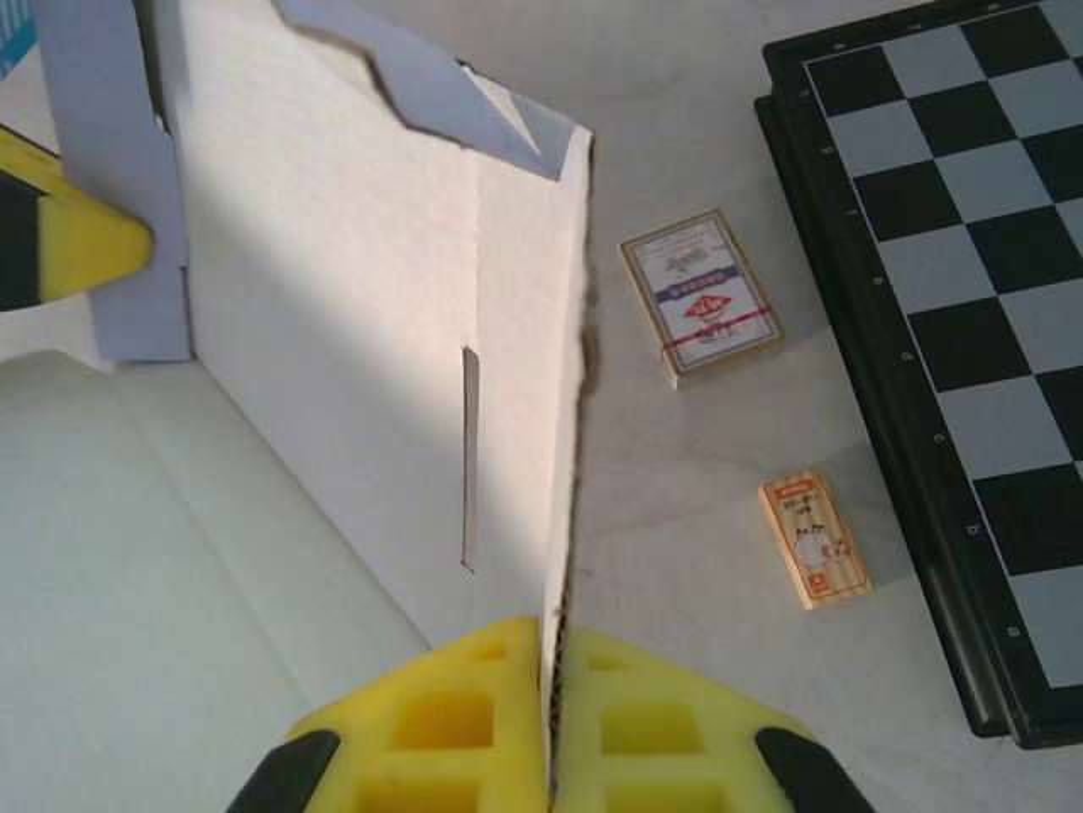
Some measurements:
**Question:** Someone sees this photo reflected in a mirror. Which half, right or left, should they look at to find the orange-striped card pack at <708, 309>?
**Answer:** Left.

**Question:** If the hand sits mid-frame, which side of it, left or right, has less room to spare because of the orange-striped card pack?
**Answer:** Right.

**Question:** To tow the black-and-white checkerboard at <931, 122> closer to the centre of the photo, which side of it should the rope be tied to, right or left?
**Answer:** Left.

